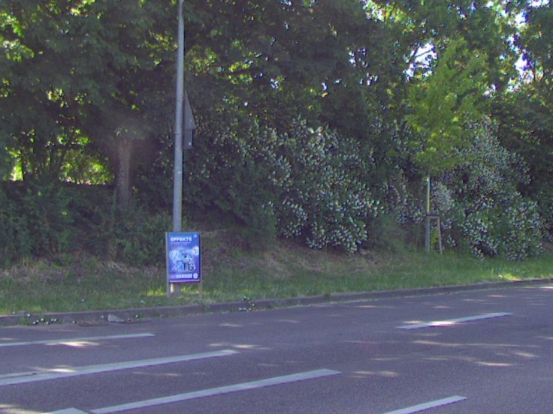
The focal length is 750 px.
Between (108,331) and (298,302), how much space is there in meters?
4.95

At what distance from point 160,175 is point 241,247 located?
2.71m

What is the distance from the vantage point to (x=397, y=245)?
2254 cm

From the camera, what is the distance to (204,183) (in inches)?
772

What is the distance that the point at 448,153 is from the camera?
26452 mm

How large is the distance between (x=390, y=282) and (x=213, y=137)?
6.56 m

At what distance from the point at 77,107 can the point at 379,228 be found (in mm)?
10381

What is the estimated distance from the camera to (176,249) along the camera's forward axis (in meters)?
13.3

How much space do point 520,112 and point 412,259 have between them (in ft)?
41.9

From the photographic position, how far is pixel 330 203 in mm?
20325

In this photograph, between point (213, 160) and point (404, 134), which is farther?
point (404, 134)

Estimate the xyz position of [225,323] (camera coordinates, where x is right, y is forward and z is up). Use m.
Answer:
(-0.79, 11.12, -1.68)

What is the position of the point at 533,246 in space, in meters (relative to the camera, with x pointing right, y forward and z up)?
(8.38, 25.77, -1.27)

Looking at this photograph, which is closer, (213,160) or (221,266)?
(221,266)

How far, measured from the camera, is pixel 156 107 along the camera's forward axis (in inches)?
569

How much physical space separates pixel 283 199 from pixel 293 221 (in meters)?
0.78

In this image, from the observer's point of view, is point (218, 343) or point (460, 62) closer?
point (218, 343)

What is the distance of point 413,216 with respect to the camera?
26385mm

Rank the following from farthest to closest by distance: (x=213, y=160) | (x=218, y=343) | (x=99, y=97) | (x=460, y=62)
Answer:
(x=460, y=62) → (x=213, y=160) → (x=99, y=97) → (x=218, y=343)

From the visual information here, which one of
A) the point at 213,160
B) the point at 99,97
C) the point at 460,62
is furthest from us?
the point at 460,62

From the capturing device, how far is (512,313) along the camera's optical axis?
12805 mm

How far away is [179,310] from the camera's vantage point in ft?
40.8

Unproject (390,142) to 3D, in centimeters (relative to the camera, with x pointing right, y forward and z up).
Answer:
(382, 2611, 213)
